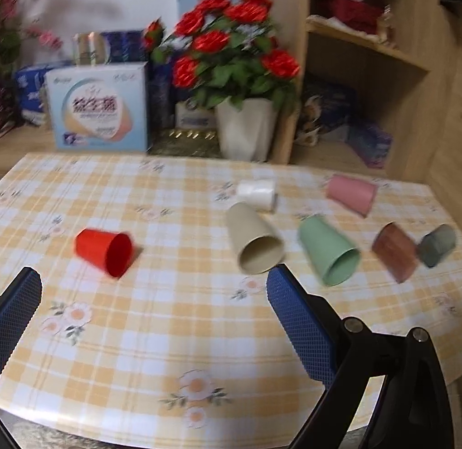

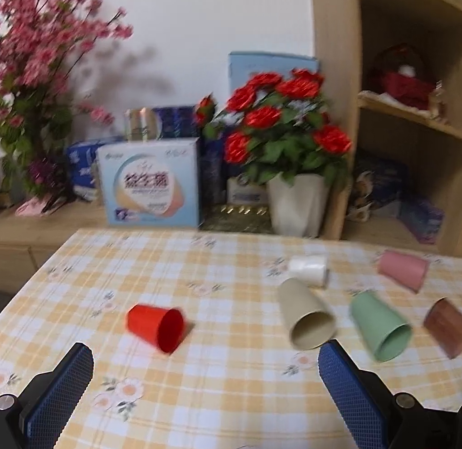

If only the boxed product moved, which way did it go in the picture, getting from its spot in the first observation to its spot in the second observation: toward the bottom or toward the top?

toward the bottom

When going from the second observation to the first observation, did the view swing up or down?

down

